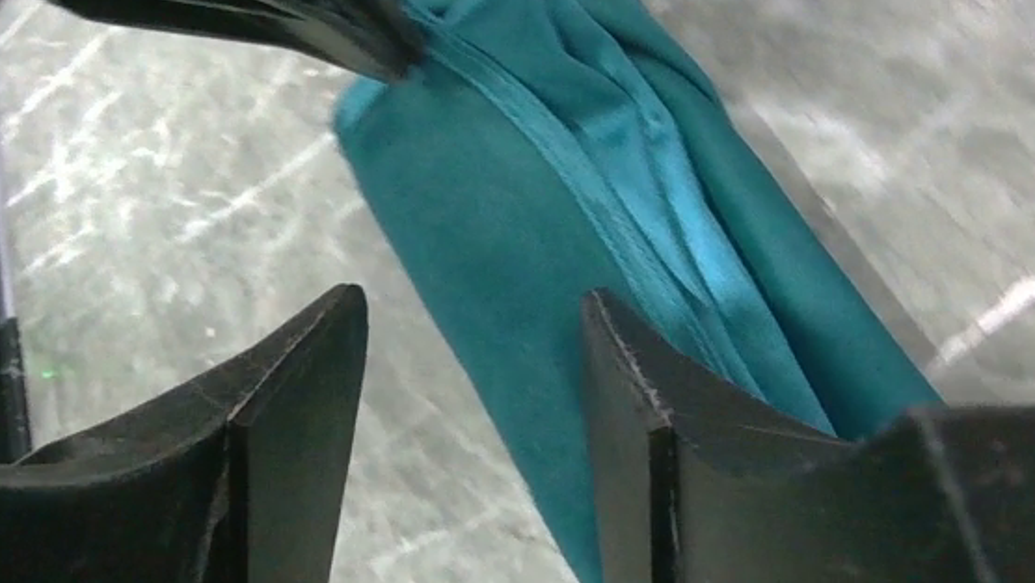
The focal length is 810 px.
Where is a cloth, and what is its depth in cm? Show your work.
Position in the image: (563, 177)
Endpoints: (436, 322), (735, 128)
Size in pixels = sqrt((735 - 436)**2 + (322 - 128)**2) = 356 px
Physical size ~ 8.6 cm
Depth = focal length * physical size / size in pixels = 810 * 8.6 / 356 = 19.6 cm
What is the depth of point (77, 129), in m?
0.398
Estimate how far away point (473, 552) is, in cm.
19.7
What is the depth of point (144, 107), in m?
0.362
